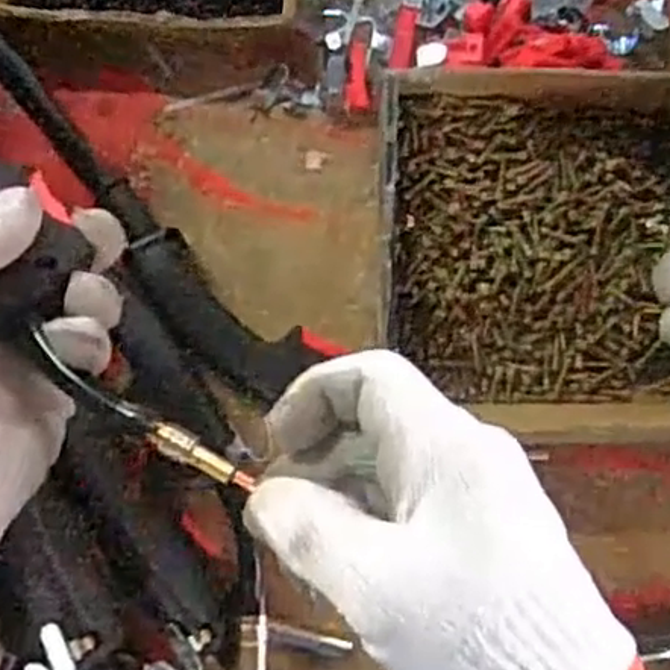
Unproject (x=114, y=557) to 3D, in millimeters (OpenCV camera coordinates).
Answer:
(-104, 105, 472)

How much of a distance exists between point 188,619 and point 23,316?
0.193 metres

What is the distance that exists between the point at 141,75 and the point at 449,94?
178mm

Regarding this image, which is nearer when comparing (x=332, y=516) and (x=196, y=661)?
(x=332, y=516)

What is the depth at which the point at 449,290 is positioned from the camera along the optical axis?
1.748 feet

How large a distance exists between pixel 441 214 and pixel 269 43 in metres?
0.142

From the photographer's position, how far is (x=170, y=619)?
484 millimetres

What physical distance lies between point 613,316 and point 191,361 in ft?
0.782

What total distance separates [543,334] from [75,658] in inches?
11.53

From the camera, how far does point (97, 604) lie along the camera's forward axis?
45.9cm

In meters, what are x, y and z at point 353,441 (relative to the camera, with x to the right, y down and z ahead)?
(0.007, 0.038, 0.347)

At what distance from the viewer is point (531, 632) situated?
30.1 cm

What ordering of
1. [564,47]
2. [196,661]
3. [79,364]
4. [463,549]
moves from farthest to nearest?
[564,47]
[196,661]
[79,364]
[463,549]

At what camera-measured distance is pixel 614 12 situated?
1.831 ft

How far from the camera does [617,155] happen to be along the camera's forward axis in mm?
542

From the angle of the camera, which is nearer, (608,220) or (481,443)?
(481,443)

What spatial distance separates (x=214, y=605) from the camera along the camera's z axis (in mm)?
498

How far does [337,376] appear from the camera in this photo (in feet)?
1.106

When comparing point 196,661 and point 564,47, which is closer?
point 196,661

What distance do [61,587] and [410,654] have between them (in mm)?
207

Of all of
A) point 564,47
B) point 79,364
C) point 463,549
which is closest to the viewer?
point 463,549

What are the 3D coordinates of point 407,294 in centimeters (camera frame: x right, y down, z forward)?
(4.0, -2.2, 53.0)

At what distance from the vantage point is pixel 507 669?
0.970 ft
